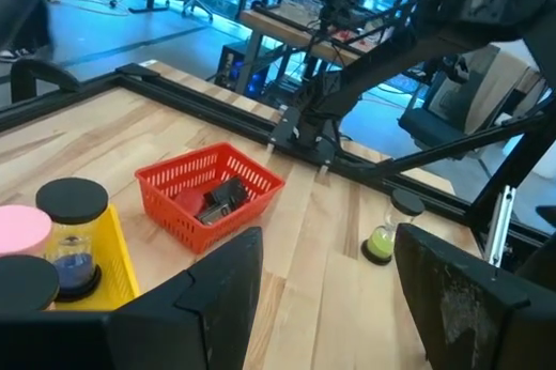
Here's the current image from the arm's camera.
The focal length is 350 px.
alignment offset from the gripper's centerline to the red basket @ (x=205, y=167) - Left 5.7 inches, down 3.5 inches.
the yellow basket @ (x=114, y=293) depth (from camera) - 11.7 inches.
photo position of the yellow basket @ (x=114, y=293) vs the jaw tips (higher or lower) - Lower.
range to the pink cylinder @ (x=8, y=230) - 8.5 inches.
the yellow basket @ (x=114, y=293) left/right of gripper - Left.
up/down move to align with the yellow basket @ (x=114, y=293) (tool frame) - Down 5.4 inches.
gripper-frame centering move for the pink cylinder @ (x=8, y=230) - Left 7.7 inches, down 1.9 inches.
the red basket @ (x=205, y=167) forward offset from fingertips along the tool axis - 14.1 inches.
